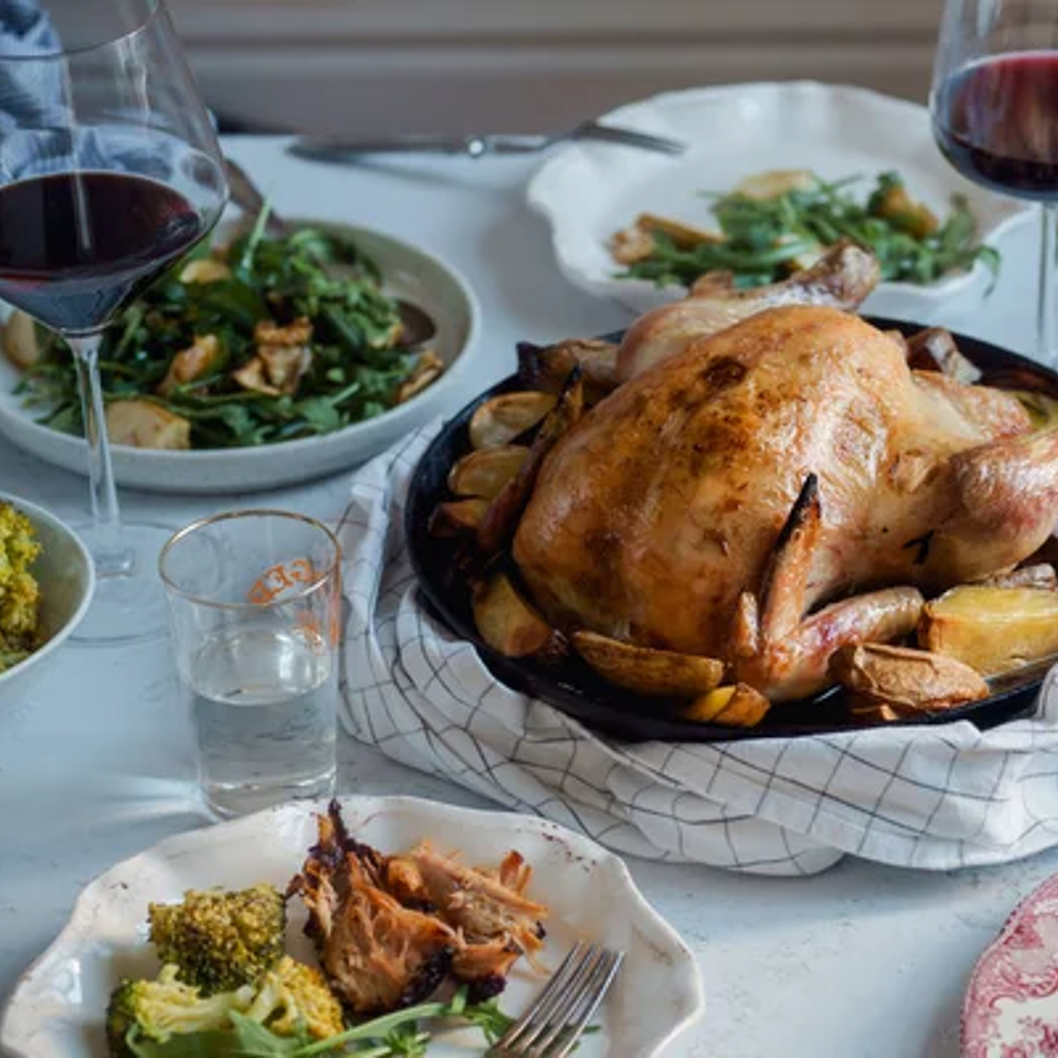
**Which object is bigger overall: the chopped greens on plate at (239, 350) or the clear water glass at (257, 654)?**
chopped greens on plate

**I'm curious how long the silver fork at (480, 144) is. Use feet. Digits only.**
0.7

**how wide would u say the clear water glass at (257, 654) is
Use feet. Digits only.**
0.2

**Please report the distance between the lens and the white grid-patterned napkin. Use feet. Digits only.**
3.6

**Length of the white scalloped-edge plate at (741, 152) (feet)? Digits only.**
0.8

